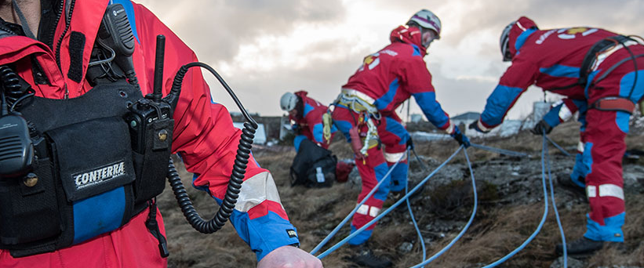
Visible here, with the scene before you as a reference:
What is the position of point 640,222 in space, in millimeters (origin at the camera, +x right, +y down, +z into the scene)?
(2936, 806, 6445)

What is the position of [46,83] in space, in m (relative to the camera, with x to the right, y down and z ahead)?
(-0.81, -0.14, 1.50)

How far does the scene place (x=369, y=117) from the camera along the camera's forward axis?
751 cm

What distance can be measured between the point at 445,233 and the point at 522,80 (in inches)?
73.6

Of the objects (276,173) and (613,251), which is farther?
(276,173)

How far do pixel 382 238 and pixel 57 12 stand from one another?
5.58 metres

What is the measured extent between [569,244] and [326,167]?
203 inches

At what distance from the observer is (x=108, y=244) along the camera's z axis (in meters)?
1.59

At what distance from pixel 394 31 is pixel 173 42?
6520 millimetres

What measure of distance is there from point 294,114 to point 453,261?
18.9ft

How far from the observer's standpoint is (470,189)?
748 cm

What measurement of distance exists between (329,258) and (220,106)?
15.0ft

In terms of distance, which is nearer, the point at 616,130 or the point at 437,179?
the point at 616,130

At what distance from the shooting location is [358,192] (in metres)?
9.23

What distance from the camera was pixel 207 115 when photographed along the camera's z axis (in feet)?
6.64

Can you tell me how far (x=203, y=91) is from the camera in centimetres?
203

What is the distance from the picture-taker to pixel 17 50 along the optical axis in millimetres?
1340

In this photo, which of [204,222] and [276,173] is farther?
[276,173]

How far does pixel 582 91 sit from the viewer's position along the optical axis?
22.1 feet

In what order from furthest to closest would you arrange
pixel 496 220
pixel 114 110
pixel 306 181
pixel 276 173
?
pixel 276 173, pixel 306 181, pixel 496 220, pixel 114 110

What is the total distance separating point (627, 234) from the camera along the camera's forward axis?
624 cm

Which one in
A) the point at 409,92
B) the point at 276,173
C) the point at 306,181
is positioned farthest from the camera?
the point at 276,173

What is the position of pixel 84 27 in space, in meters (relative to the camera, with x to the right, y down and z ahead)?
(-0.75, -0.33, 1.62)
